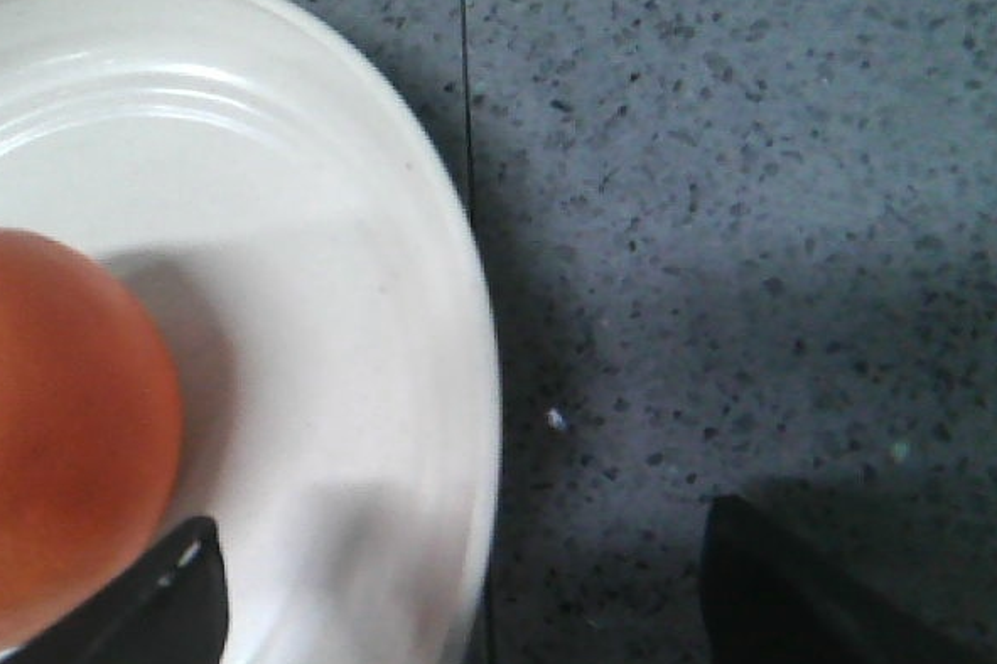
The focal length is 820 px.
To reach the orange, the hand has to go left.
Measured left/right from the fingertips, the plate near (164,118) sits 2.5 inches left.
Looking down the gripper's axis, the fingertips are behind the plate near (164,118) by 3.4 inches.
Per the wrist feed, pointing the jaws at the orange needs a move up.
